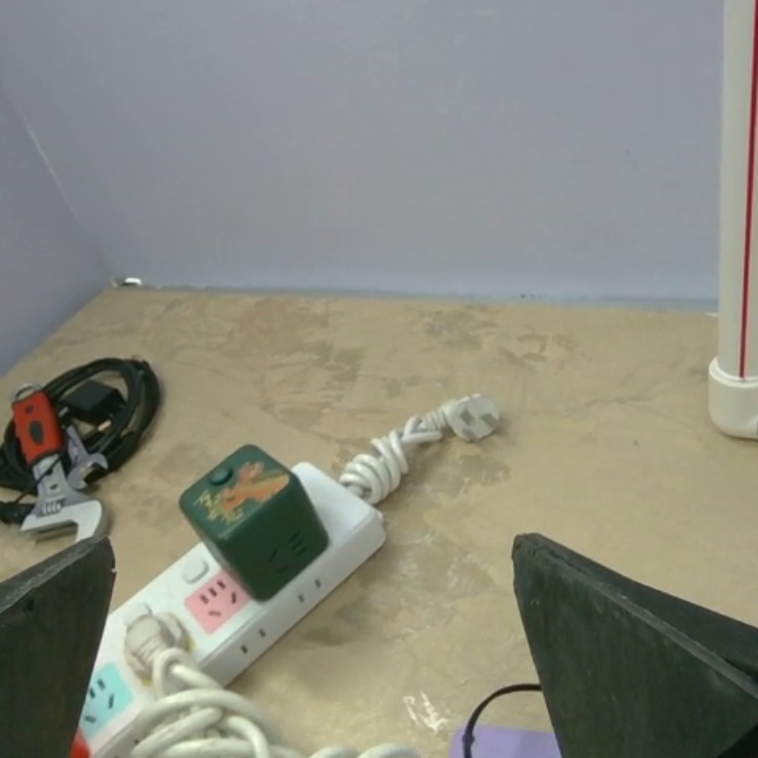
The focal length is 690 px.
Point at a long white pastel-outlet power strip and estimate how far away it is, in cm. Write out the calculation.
Pixel: (237, 624)
Endpoints: (178, 561), (256, 659)
Apparent span = √((256 - 178)² + (659 - 561)²) = 125 px
Real span ≈ 7.4 cm
Distance from the camera = focal length · real span / apparent span = 690 · 7.4 / 125 = 40.8 cm
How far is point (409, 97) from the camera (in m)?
0.541
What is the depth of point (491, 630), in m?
0.120
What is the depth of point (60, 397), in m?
0.673
